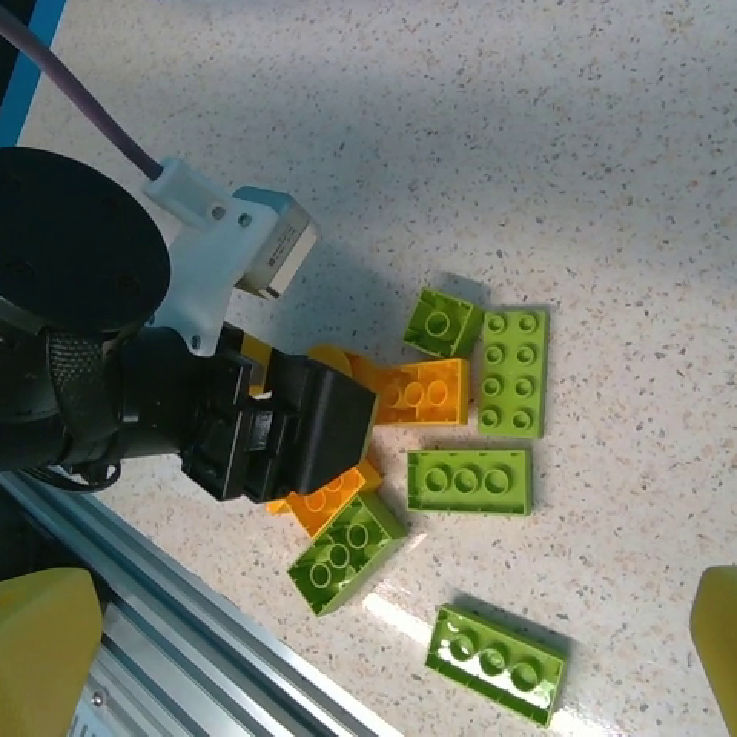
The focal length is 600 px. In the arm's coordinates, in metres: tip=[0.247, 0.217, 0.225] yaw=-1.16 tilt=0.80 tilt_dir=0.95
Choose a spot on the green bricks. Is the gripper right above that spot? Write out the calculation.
Green bricks: at (469, 478)
Where the gripper would land: (610, 528)
Gap right in the image ≈ -0.066 m
Gap up in the image ≈ 0.024 m
Image right, in the arm's axes = (cos(yaw), sin(yaw)) = (cos(-1.16), sin(-1.16)) = (0.399, -0.917)
Image up, in the arm's axes = (-sin(yaw), cos(yaw)) = (0.917, 0.399)
Move = gap right · image right + gap up · image up = -0.066 · (0.399, -0.917) + 0.024 · (0.917, 0.399) = (-0.004, 0.070) m
Goal = tip + move = (0.247, 0.217) + (-0.004, 0.070) = (0.243, 0.287) m
Distance to move = √((-0.004)² + 0.070²) = 0.070 m
Lined up (within 0.02 m)? 0.070 ≥ 0.02, so no
